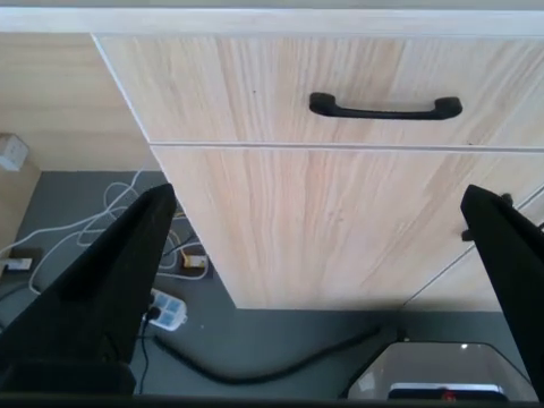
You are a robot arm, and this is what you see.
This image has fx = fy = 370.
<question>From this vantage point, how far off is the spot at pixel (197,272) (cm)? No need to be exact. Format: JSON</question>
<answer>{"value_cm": 107}</answer>
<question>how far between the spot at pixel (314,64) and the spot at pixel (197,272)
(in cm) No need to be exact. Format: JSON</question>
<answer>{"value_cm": 87}</answer>
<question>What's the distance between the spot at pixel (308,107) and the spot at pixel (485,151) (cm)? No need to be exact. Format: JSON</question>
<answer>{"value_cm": 20}</answer>
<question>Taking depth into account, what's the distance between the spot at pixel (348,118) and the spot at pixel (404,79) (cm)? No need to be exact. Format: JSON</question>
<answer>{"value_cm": 6}</answer>
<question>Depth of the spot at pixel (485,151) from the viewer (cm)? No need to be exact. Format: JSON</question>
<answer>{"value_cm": 37}</answer>
